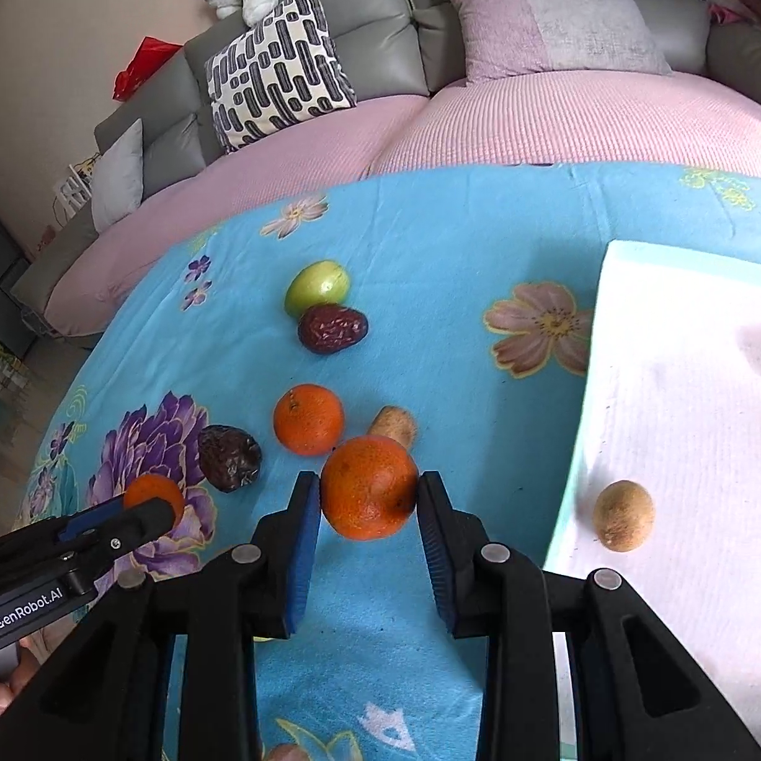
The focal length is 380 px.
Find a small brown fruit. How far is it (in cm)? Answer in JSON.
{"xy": [393, 424], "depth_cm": 17.3}
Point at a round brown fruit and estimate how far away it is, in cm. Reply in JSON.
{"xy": [623, 515], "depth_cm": 10.4}
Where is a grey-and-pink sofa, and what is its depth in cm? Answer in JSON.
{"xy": [490, 113], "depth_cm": 39.3}
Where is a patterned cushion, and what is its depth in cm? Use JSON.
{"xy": [279, 70], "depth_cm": 63.6}
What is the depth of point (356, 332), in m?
0.23
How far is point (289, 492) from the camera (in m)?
0.20
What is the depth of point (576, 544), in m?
0.12
